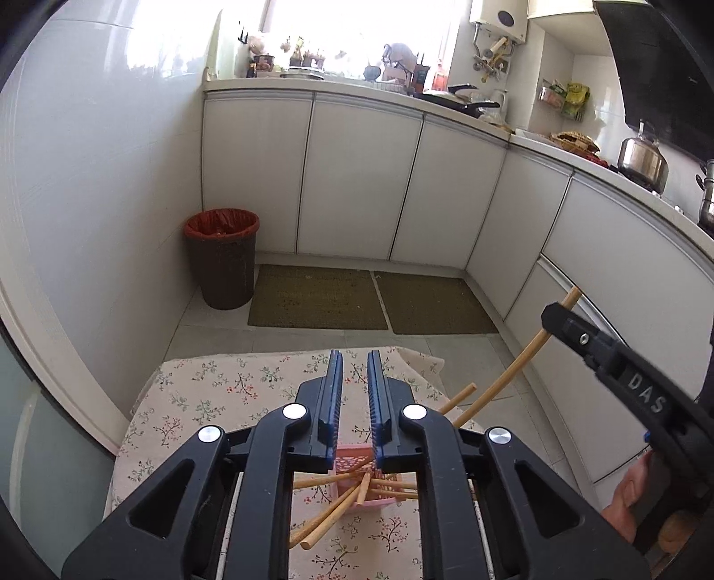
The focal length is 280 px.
Question: Quick one: depth of pixel x=396, y=416?
[A] 8.2 cm
[B] 15.0 cm
Answer: A

Question: Need depth of pixel x=384, y=197 from the camera.
[A] 210.0 cm
[B] 102.4 cm
[C] 49.9 cm
[D] 430.7 cm
Answer: B

Question: What is the direct line distance between pixel x=416, y=233 and pixel x=182, y=308?
[A] 97.1 cm
[B] 342.4 cm
[C] 182.3 cm
Answer: A

Question: In this image, is pixel x=431, y=68 over 70 cm away from the camera?
[A] No
[B] Yes
Answer: B

Question: Depth to pixel x=182, y=308, please.
[A] 43.7 cm
[B] 83.5 cm
Answer: B

Question: Which is farther out, pixel x=230, y=207 or pixel x=416, y=233?
[A] pixel x=230, y=207
[B] pixel x=416, y=233
Answer: B

Question: What's the camera's distance to pixel x=363, y=250?
[A] 116.6 cm
[B] 169.8 cm
Answer: A

Question: Estimate how far pixel x=431, y=68 lies from pixel x=396, y=416 in the physical scene.
[A] 80.1 cm
[B] 172.8 cm
Answer: B

